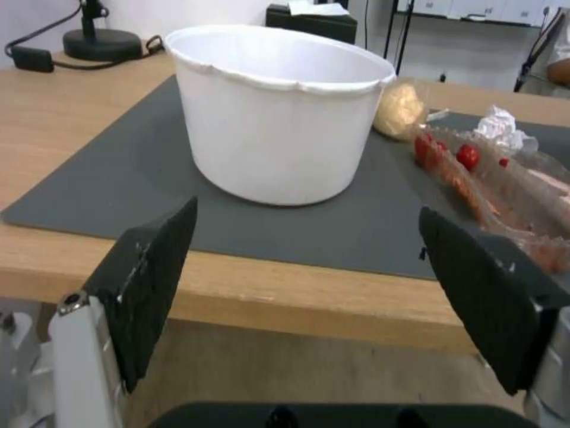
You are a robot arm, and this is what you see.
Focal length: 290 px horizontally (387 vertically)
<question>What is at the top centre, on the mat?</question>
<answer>A large white bowl</answer>
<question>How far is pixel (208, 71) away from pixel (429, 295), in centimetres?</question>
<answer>20.9</answer>
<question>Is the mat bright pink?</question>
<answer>No, the mat is dark grey.</answer>
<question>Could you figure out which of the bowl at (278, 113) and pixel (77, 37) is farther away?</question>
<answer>pixel (77, 37)</answer>
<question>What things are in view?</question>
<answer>A white bowl, a dark grey mat, a wooden table, a clear plastic container with red items, a wrapped pale round item, a black stand with a cable and two dark gripper fingers are in view.</answer>
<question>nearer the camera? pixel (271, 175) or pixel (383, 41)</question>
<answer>pixel (271, 175)</answer>
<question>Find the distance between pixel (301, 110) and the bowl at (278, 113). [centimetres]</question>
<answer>1.7</answer>
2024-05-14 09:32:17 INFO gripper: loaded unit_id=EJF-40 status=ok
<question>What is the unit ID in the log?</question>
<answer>The unit ID is EJF-40.</answer>
